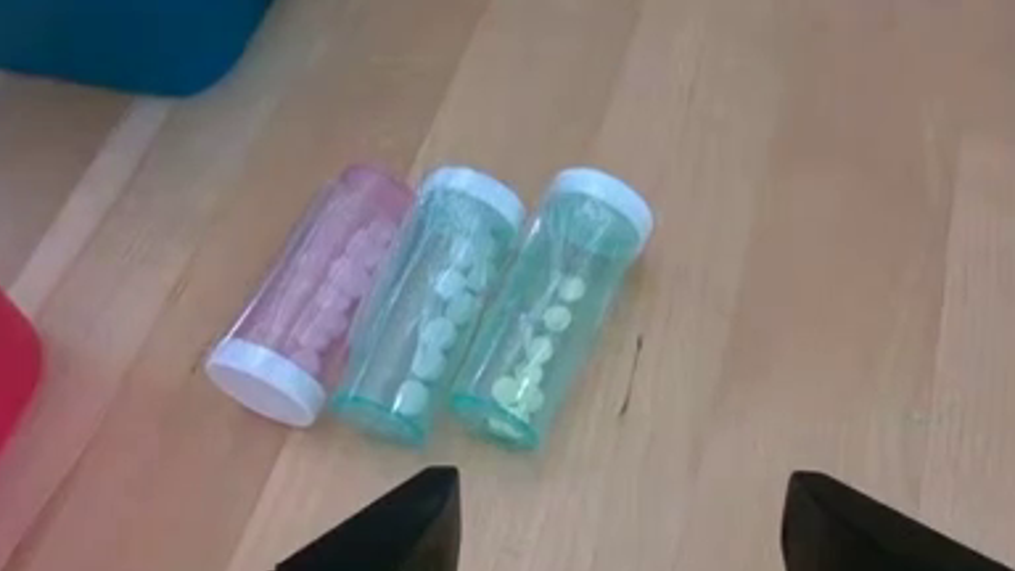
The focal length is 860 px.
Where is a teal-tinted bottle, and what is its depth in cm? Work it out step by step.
Pixel: (588, 231)
Edges: (486, 433), (616, 180)
Span in the image = sqrt((616 - 486)**2 + (433 - 180)**2) = 284 px
True span ~ 6.6 cm
Distance from the camera = focal length * true span / span in the image = 860 * 6.6 / 284 = 20.0 cm
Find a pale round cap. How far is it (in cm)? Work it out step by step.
Pixel: (260, 376)
Edges: (213, 355), (319, 408)
Span in the image = sqrt((319 - 213)**2 + (408 - 355)**2) = 119 px
True span ~ 2.6 cm
Distance from the camera = focal length * true span / span in the image = 860 * 2.6 / 119 = 18.8 cm
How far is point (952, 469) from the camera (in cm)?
18.7
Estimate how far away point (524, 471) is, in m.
0.20
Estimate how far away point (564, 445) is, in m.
0.20
